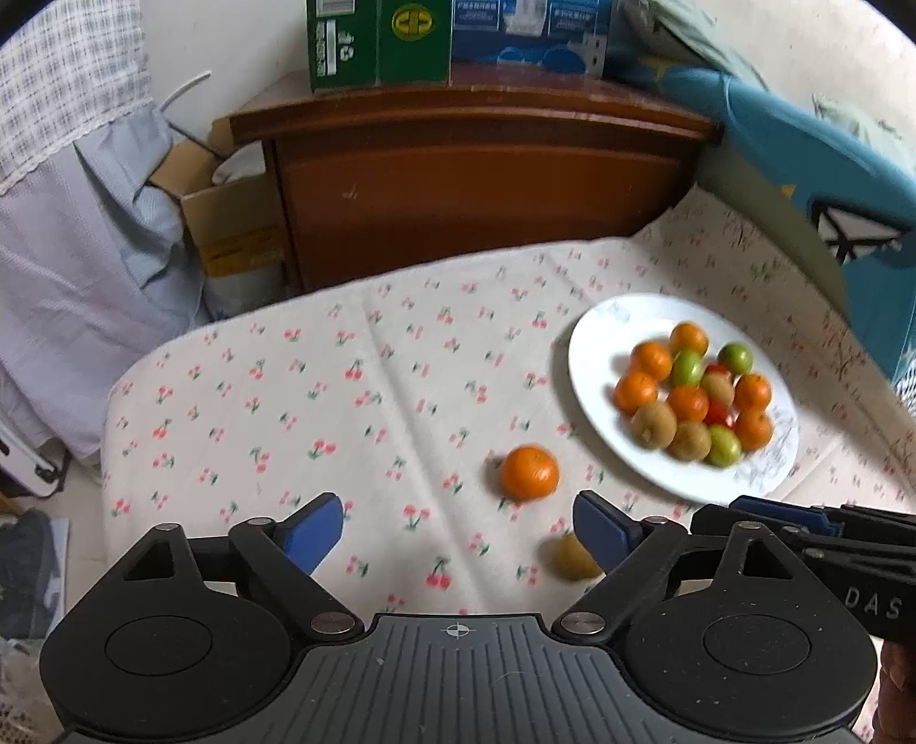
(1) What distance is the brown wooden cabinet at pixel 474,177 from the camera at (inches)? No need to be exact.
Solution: Around 14 inches
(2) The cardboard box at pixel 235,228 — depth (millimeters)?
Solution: Around 456 millimeters
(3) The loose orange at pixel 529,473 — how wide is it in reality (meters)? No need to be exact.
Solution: Around 0.04 meters
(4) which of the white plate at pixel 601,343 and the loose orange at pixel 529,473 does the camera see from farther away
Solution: The white plate
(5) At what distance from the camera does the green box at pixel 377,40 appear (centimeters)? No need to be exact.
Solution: Around 24 centimeters
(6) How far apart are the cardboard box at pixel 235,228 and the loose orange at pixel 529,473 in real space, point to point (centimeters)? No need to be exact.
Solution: Around 47 centimeters
